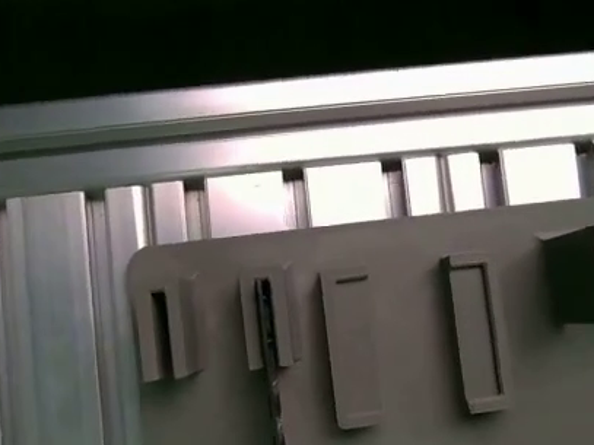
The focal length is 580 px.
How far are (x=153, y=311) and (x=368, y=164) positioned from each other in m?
0.10

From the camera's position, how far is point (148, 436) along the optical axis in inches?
8.31

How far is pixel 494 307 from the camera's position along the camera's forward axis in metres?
0.21

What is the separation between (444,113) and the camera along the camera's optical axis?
0.784 feet

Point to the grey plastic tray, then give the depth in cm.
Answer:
(540, 419), 21.2 cm

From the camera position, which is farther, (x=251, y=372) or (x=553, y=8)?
(x=553, y=8)

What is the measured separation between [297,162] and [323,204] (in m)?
0.02

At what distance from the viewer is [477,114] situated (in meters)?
0.24

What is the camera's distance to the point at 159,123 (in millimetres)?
234

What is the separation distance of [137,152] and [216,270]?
0.188 feet

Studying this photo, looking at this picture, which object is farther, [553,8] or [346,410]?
[553,8]

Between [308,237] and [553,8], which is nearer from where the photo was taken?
[308,237]

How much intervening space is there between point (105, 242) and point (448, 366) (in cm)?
14.1

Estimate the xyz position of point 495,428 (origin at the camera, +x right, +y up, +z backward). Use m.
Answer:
(0.075, -0.078, -0.212)

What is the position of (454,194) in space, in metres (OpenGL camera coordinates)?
(0.063, 0.011, -0.232)

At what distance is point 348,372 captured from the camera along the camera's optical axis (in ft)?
0.67

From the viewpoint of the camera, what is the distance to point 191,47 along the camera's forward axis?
995mm

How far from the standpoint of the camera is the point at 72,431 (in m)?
0.21
